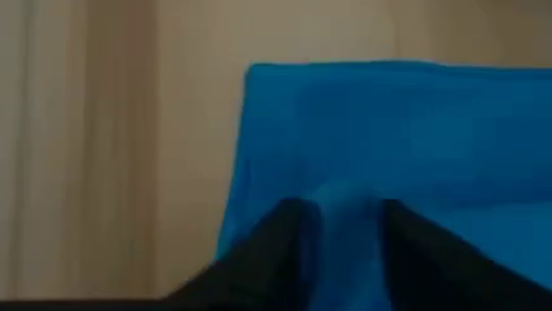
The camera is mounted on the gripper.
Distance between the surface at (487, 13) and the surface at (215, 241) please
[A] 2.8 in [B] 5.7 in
[B] 5.7 in
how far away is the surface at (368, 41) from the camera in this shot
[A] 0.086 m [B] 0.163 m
[B] 0.163 m
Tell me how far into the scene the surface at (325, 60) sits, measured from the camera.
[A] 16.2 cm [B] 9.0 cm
[A] 16.2 cm
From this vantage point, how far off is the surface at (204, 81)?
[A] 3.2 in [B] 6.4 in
[B] 6.4 in
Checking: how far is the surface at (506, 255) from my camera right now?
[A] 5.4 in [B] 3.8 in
[A] 5.4 in
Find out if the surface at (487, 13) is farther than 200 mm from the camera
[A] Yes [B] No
[B] No
